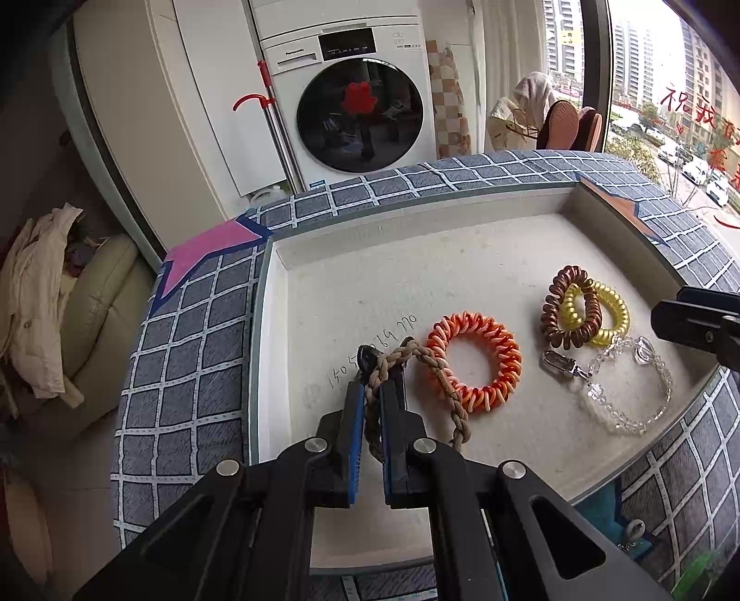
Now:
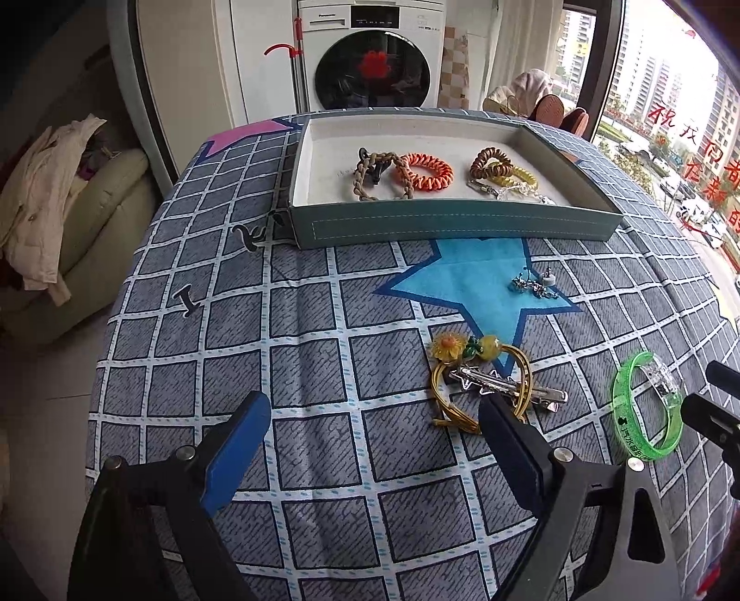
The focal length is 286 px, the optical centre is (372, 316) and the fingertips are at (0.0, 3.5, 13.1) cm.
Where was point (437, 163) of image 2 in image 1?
[493, 331]
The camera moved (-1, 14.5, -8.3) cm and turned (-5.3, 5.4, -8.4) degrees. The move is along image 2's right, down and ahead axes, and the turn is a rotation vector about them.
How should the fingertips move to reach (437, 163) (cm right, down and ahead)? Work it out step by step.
Same point in image 1: (493, 331)
Lens distortion: too large to triangulate
Estimated depth ≈ 23.3 cm
Right of the camera ≈ 6.0 cm
Down from the camera ≈ -14.2 cm
Offset = (right, down, depth) − fingertips = (6.0, -14.2, 23.3) − (0.0, 3.5, 13.1) = (6.0, -17.7, 10.2) cm
Between the fingers? no
